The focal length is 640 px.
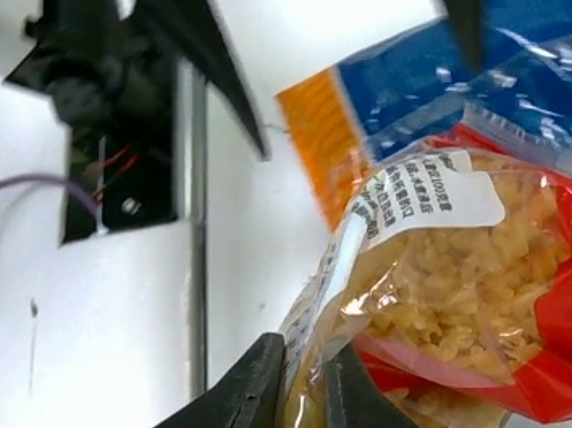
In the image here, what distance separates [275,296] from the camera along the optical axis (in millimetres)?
467

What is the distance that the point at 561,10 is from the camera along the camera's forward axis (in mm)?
388

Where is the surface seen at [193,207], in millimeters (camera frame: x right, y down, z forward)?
(-73, -4, 513)

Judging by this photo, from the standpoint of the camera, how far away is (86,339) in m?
0.514

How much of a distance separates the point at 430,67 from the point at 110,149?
285mm

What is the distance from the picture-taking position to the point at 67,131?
23.26 inches

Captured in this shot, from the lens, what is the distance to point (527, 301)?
0.462 ft

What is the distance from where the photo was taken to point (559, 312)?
13.8 cm

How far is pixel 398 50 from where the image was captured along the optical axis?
0.431 meters

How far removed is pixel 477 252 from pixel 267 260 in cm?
34.3

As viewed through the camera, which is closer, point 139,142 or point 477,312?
point 477,312

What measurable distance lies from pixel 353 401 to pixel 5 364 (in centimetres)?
51.5

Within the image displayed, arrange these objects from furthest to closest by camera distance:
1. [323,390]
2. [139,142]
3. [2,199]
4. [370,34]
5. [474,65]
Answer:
[2,199], [139,142], [370,34], [474,65], [323,390]

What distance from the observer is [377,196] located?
0.491ft

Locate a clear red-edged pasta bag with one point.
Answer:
[493,288]

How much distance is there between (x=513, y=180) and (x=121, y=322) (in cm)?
41.0

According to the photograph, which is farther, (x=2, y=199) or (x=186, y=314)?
(x=2, y=199)

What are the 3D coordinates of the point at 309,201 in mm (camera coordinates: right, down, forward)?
(18, -9, 480)
